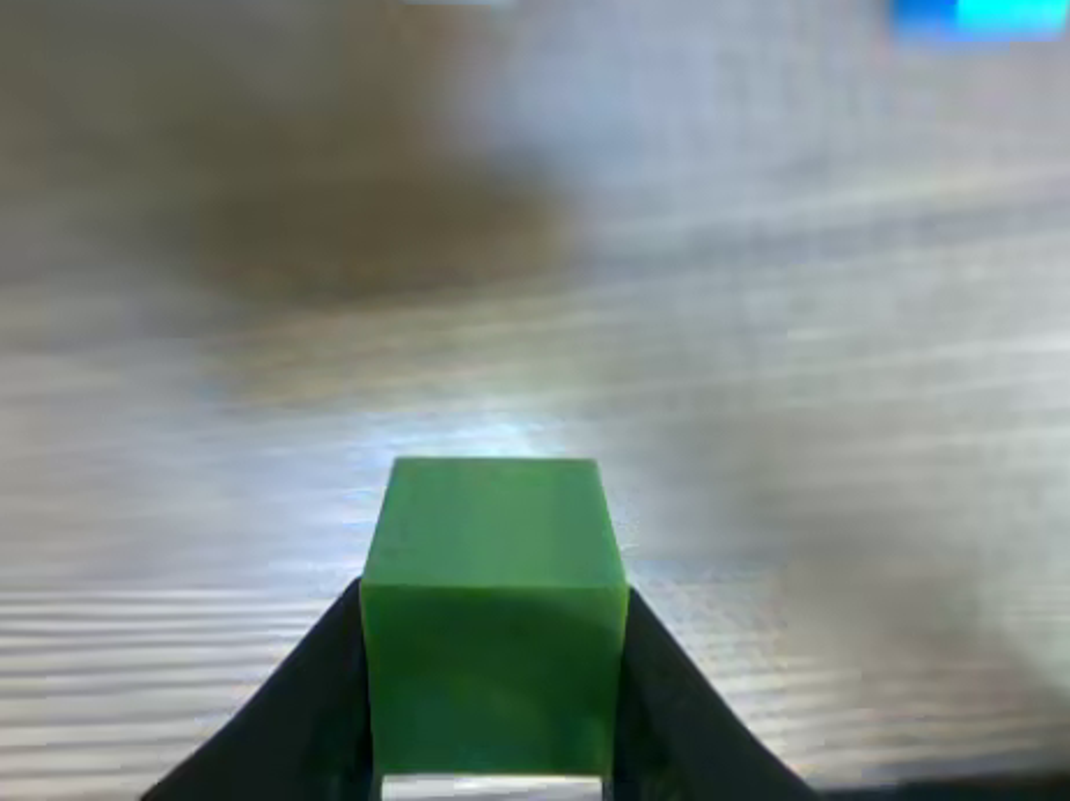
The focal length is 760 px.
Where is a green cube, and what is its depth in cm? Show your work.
Pixel: (494, 577)
Edge pixels: (364, 616), (624, 616)
Size in pixels = 624 - 364 = 260 px
Physical size ≈ 2.7 cm
Depth = focal length * physical size / size in pixels = 760 * 2.7 / 260 = 7.9 cm
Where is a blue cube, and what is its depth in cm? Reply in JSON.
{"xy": [936, 10], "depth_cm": 16.8}
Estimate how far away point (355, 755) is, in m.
0.08
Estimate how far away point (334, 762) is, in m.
0.08
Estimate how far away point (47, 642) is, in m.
0.22
